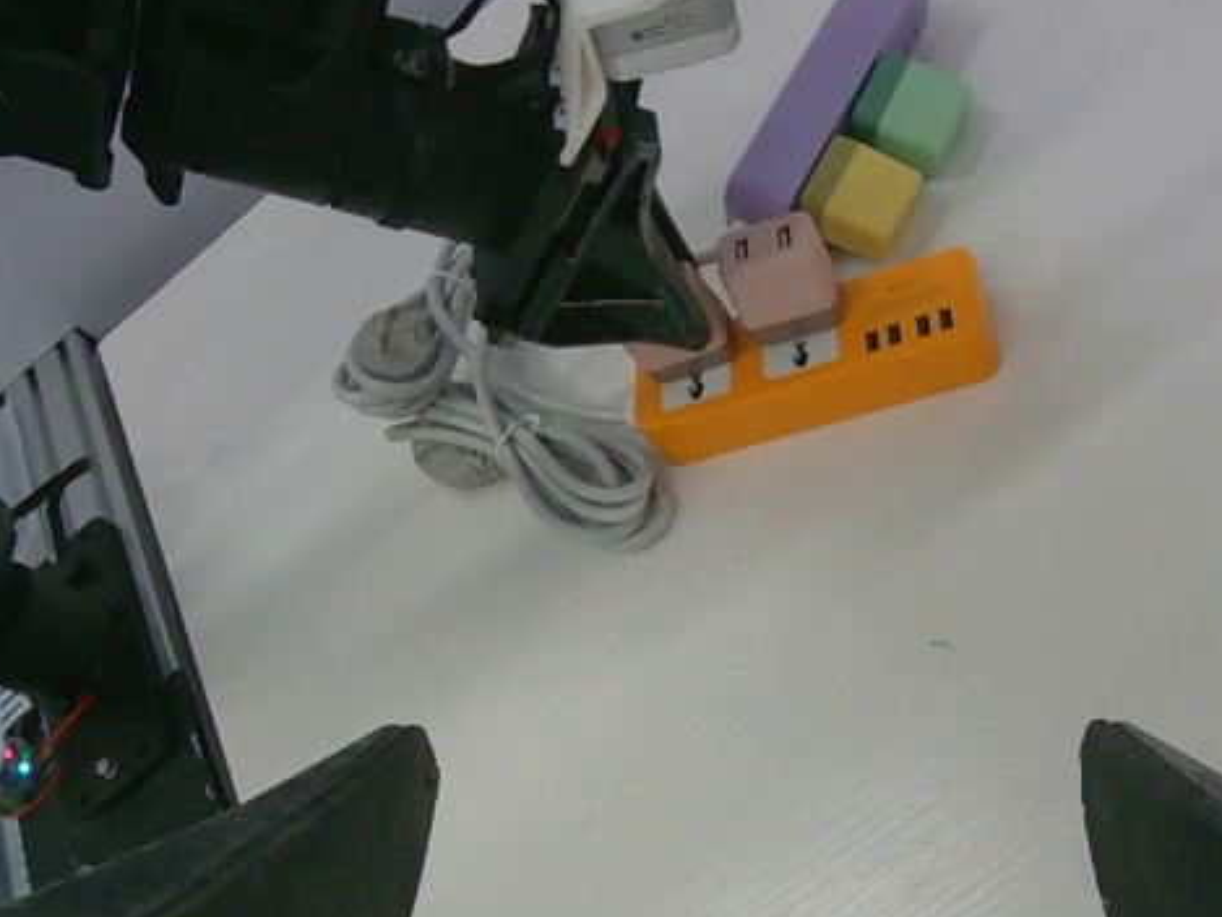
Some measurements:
**If a horizontal line sweeps down the photo from its top edge, which would it touch first, the teal plug or the orange socket strip?
a. the orange socket strip b. the teal plug**
b

**If you faced the camera, which of your ears, left or right, would be farther from the orange socket strip?
a. left b. right**
b

